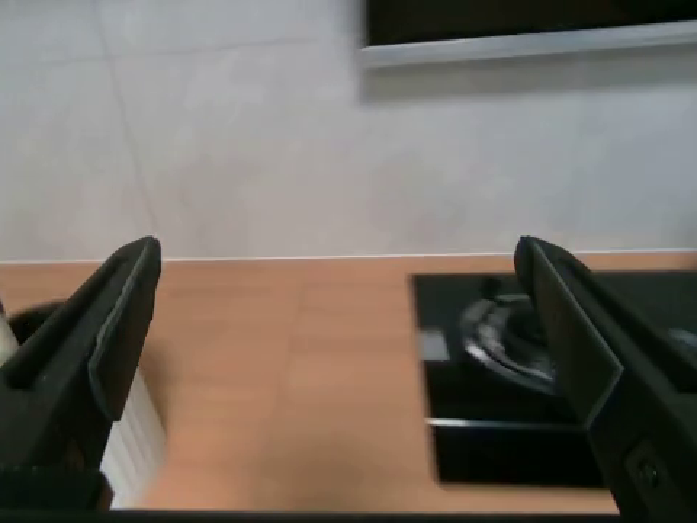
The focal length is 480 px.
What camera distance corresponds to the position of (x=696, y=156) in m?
0.853

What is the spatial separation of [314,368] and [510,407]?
10.01 inches

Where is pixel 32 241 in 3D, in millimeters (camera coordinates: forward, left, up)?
(969, 691, 43)

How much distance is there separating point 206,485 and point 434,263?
0.551 m

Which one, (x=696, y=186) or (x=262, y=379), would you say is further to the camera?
(x=696, y=186)

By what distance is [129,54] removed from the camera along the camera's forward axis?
763mm

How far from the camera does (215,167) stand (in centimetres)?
86.6

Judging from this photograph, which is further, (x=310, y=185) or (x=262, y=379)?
(x=310, y=185)

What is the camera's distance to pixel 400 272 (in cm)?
86.0

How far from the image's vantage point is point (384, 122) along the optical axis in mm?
817

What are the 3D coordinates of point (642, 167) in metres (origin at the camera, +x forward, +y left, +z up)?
(0.864, -0.506, 0.163)

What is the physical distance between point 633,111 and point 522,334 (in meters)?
0.431

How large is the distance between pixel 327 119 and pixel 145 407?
54.0cm

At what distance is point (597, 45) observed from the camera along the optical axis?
2.232 ft

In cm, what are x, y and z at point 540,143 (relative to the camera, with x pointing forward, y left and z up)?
(83.8, -32.5, 20.2)

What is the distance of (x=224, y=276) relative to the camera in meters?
0.867

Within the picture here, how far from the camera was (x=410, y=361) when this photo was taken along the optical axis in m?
0.665

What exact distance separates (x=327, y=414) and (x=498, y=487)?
20.5cm

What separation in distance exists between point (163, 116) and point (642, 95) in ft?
2.634

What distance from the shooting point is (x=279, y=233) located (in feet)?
3.072
